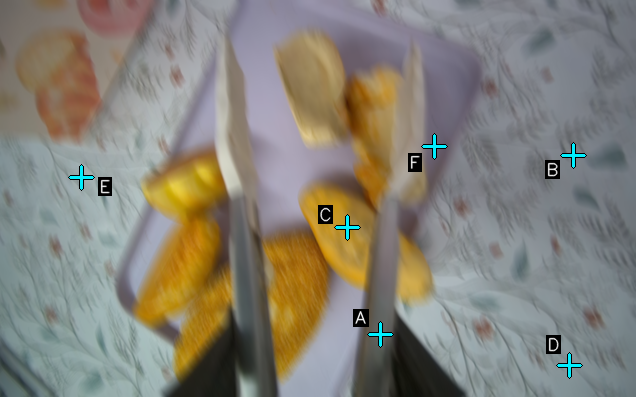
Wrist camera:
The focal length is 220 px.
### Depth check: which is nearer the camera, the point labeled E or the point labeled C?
point labeled C

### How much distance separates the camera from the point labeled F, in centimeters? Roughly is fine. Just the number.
22

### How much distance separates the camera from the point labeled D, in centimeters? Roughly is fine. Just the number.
20

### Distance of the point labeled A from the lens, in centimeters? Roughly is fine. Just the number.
8

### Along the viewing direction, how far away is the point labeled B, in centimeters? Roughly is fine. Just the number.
21

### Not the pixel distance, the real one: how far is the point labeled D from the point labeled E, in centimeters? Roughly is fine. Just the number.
55

